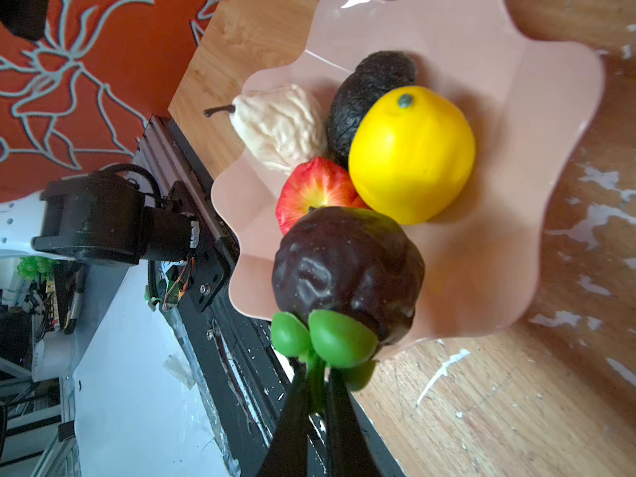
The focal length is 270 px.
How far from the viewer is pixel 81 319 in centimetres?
58.7

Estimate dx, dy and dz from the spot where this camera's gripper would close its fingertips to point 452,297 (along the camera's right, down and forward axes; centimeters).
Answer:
(7.4, -1.8, 4.9)

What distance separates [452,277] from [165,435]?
1.315 ft

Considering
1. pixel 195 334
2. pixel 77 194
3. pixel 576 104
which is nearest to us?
pixel 576 104

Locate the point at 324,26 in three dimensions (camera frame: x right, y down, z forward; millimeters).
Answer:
(5, -162, 213)

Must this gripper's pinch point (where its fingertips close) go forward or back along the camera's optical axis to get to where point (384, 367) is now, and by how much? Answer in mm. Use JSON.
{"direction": "forward", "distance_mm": 110}

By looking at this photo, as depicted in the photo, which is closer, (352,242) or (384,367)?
(352,242)

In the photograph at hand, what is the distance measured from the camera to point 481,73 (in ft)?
0.52

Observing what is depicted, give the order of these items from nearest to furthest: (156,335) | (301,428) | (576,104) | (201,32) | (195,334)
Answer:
(301,428), (576,104), (195,334), (156,335), (201,32)

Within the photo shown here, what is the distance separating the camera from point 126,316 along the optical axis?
0.46 m

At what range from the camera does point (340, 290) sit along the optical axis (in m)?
0.09

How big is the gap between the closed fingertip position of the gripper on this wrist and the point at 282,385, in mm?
190

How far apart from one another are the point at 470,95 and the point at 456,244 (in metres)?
0.09

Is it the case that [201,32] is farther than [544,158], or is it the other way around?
[201,32]

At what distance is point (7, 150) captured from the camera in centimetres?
44.9

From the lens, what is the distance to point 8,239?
266mm

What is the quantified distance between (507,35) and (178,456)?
480 millimetres

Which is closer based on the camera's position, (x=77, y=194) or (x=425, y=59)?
(x=425, y=59)

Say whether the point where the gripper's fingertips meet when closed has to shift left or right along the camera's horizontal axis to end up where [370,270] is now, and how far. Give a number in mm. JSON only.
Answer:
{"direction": "right", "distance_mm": 18}

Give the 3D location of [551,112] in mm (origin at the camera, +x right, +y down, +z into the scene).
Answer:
(107, -54, 122)

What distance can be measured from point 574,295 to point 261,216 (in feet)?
0.75

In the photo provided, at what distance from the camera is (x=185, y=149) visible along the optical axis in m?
0.47

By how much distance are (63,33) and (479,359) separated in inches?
26.02

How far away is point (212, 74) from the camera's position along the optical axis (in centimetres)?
42.1

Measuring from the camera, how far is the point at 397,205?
0.491 ft

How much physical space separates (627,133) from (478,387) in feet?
0.53

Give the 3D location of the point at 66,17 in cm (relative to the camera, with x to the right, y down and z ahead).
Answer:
(-38.2, -31.4, 39.4)
